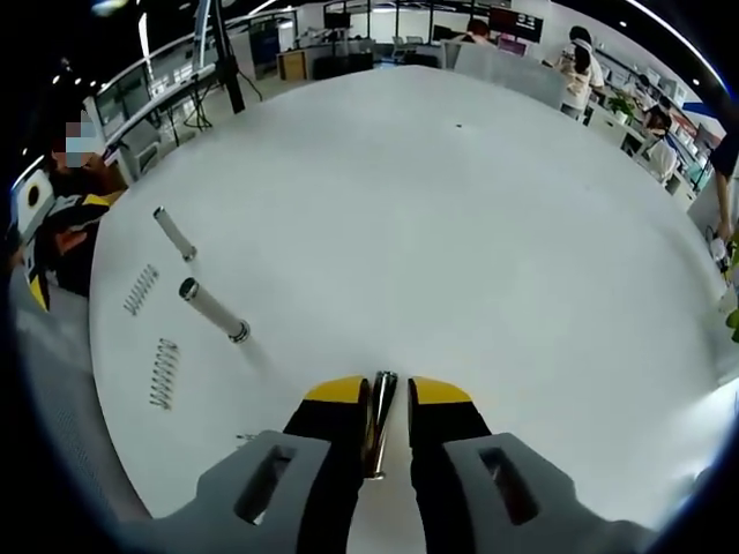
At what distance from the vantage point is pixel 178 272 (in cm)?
16.7

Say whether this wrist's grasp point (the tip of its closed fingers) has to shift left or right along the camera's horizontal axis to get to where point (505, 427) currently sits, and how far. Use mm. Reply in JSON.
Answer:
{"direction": "right", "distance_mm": 67}

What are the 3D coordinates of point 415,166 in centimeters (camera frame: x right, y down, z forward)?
(3.7, -11.1, 24.2)

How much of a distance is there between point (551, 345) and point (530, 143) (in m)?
0.343

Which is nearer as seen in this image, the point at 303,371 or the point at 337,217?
the point at 303,371

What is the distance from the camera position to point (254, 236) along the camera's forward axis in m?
0.188

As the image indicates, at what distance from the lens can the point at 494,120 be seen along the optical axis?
35.6cm

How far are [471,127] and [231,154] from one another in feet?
1.227

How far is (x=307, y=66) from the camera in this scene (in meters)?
3.436

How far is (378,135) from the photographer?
289mm

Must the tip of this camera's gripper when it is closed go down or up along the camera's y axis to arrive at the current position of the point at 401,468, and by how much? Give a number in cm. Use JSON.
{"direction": "down", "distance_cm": 4.0}

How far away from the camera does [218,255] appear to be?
0.177m

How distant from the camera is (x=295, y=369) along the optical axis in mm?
127

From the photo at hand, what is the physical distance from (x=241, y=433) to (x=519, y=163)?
0.386 metres

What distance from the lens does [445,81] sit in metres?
0.553

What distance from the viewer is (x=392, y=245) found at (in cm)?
17.9

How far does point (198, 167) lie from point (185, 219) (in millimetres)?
141

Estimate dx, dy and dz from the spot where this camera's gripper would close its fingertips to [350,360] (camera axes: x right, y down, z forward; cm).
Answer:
(-2.1, -1.1, 0.6)

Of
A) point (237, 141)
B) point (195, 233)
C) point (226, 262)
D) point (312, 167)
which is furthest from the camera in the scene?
point (237, 141)

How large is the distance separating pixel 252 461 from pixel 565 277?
225 mm

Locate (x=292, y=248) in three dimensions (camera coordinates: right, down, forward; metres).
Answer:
(-0.067, -0.017, 0.179)

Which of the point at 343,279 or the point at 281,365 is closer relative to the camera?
the point at 281,365

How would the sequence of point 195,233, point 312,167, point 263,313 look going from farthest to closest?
point 312,167 > point 195,233 > point 263,313

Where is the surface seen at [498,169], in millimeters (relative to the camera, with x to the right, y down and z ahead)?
(139, -120, 247)

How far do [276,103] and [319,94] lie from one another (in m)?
0.104

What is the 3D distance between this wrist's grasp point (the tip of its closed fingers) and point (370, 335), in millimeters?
30
